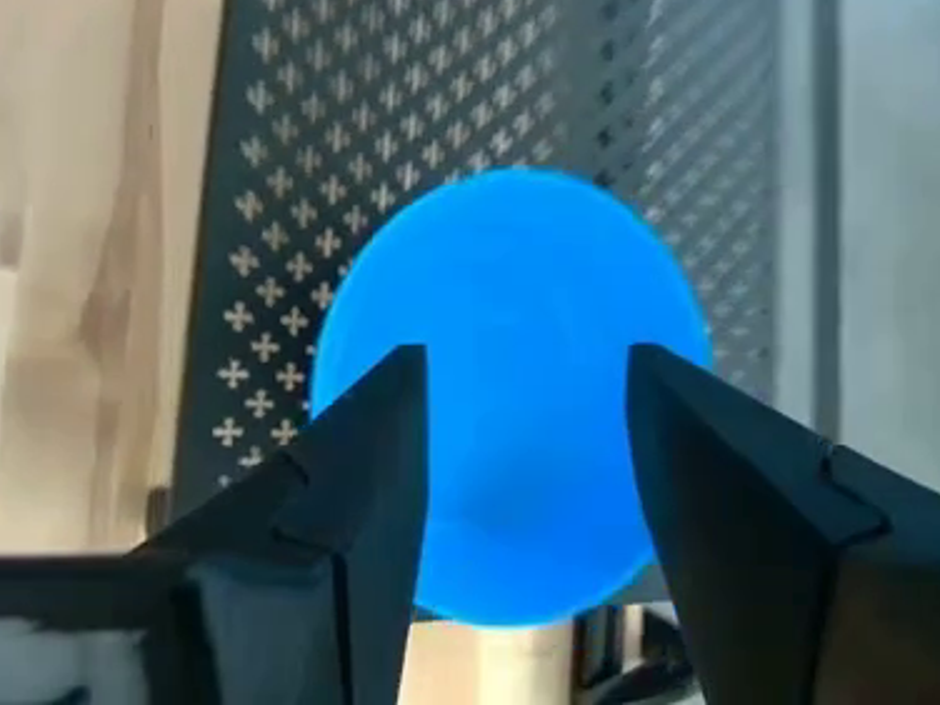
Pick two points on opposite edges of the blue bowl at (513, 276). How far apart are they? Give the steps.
True size: about 12.0 cm
Opposite edges: (420, 198), (627, 581)
Size in pixels = sqrt((627 - 420)^2 + (581 - 198)^2) = 435 px
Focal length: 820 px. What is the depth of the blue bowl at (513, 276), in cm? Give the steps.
Distance = focal length * true size / size in pixels = 820 * 12.0 / 435 = 22.6 cm
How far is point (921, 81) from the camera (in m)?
1.977
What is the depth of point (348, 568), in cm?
6.1
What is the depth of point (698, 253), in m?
0.307
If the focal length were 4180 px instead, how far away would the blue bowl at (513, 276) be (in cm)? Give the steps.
Distance = focal length * true size / size in pixels = 4180 * 12.0 / 435 = 115.3 cm
